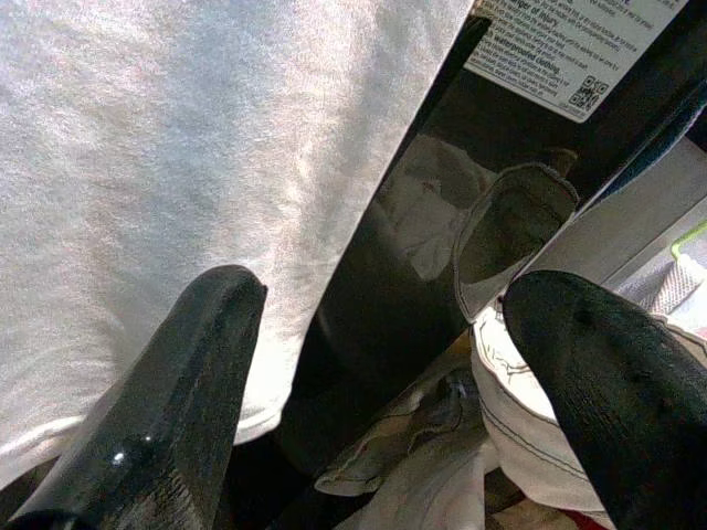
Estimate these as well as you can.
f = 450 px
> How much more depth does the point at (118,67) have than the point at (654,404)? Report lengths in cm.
5.6 cm.
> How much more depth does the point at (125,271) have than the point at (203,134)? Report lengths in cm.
3.9 cm.
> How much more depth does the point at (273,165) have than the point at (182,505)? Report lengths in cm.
8.3 cm.
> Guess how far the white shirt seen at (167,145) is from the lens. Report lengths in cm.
13.4 cm.
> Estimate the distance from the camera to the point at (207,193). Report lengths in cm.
14.4 cm.
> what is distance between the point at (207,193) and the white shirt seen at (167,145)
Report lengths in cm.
1.9 cm.
